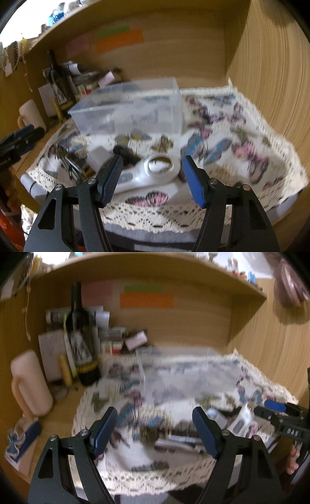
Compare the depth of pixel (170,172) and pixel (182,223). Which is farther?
Pixel (170,172)
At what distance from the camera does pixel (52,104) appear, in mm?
About 368 millimetres
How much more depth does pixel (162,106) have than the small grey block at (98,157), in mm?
About 43 millimetres
